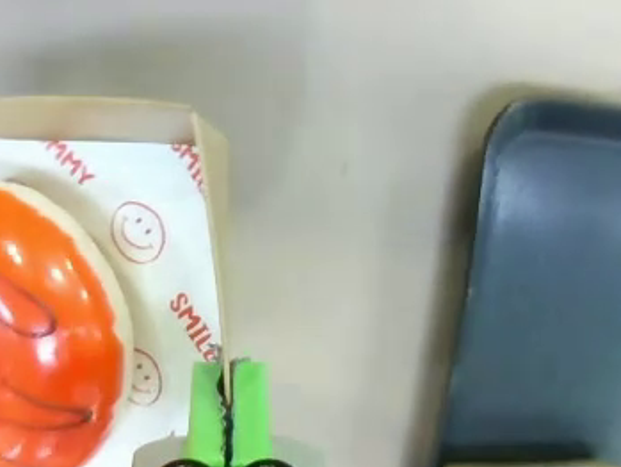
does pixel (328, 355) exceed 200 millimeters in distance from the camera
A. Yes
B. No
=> A
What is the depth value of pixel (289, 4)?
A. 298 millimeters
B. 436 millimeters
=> A
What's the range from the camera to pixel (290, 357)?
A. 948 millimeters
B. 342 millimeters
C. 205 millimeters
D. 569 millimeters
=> B
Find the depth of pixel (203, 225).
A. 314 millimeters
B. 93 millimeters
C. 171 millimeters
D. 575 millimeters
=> C
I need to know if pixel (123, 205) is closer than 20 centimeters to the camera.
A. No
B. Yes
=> B
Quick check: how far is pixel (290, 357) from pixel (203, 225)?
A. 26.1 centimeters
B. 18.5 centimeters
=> B
